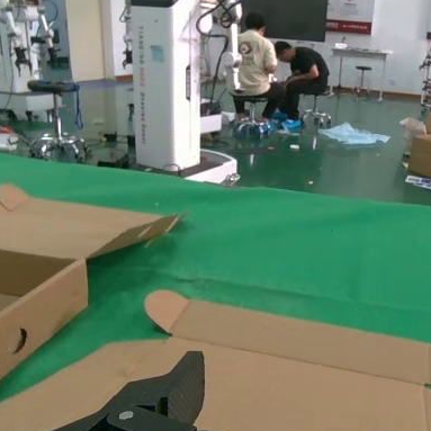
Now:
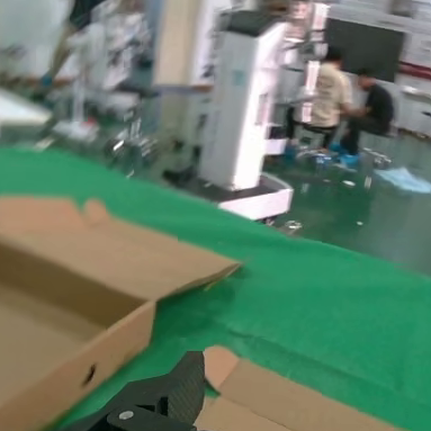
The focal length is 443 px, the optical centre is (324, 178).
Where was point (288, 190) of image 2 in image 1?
[233, 162]
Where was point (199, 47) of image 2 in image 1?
[114, 35]
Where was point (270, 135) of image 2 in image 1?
[205, 111]
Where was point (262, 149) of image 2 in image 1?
[198, 123]
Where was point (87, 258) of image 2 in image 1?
[7, 238]
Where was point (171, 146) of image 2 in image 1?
[103, 141]
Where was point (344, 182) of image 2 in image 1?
[290, 147]
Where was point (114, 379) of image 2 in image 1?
[52, 343]
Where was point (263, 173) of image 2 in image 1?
[205, 150]
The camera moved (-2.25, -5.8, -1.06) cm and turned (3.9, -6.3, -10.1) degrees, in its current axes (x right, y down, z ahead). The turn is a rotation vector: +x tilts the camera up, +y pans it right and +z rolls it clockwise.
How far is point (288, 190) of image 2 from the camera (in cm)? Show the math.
Same point in image 1: (233, 162)
Lens distortion: small
With the camera's turn undone = (233, 162) rotated by (-3.9, 6.3, 10.1) degrees = (284, 181)
Disparity in y = 181 - 190 = -9 px, too small to triangulate
Depth by eye ~ 266.7 cm
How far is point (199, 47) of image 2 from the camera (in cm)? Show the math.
Same point in image 1: (114, 35)
Lens distortion: small
With the camera's turn undone = (114, 35) rotated by (-3.9, 6.3, 10.1) degrees = (198, 44)
Disparity in y = 44 - 47 = -3 px, too small to triangulate
Depth by eye ~ 723.9 cm
